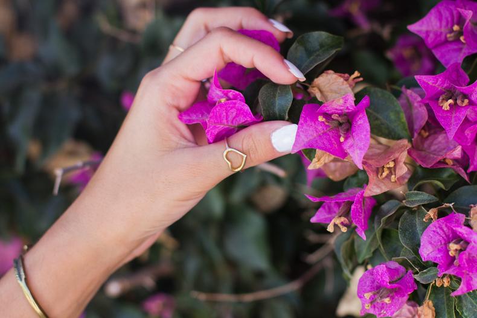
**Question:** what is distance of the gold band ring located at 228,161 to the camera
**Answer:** 39.8 cm

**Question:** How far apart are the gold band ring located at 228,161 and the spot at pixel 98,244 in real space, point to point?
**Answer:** 11.4 cm

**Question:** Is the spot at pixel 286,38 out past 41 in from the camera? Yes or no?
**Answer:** no

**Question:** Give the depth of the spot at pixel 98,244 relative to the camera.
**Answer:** 45.7 cm

